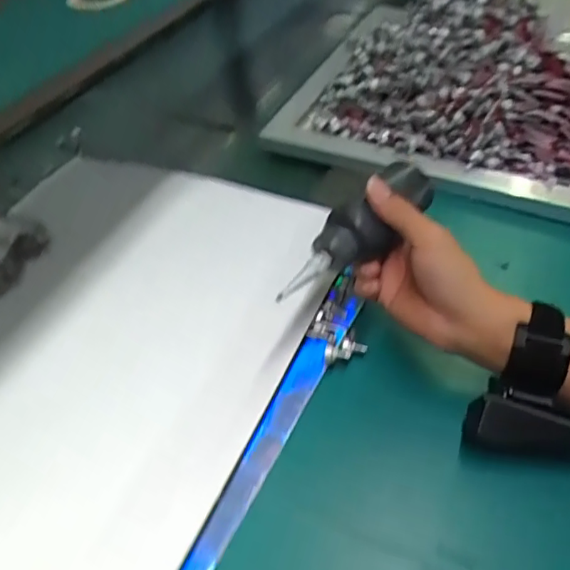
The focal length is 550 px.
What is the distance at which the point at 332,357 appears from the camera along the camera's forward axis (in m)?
0.42

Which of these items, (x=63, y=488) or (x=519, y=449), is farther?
(x=63, y=488)

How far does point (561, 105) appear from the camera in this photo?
2.022 ft

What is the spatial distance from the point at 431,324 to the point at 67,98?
587 mm

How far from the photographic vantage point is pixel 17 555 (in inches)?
15.39

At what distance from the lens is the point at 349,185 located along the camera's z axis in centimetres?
62.3

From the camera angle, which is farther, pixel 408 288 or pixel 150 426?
pixel 150 426

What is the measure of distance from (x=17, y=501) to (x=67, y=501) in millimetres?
37

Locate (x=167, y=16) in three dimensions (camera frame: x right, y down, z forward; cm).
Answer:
(-23.5, -53.7, 109.3)

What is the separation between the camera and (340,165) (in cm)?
60.9

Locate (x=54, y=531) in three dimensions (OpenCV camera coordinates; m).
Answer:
(-0.172, 0.183, 0.408)

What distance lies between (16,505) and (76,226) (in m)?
0.25

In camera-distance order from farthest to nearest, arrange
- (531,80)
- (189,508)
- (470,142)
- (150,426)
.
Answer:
(531,80)
(470,142)
(150,426)
(189,508)

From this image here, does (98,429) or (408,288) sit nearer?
(408,288)

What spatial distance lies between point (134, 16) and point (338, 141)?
0.75m

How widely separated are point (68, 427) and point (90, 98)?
49.7 cm

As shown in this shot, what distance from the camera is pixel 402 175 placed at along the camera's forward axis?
1.318 feet

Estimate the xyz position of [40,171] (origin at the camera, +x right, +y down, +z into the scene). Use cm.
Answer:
(-29.3, -13.6, 65.5)

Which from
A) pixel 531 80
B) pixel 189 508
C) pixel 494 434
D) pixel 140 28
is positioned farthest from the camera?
pixel 140 28

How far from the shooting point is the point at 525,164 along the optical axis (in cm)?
58.2

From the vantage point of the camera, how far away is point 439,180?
21.70 inches

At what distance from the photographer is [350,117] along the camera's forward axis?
0.63 m

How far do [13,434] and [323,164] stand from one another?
0.41 metres
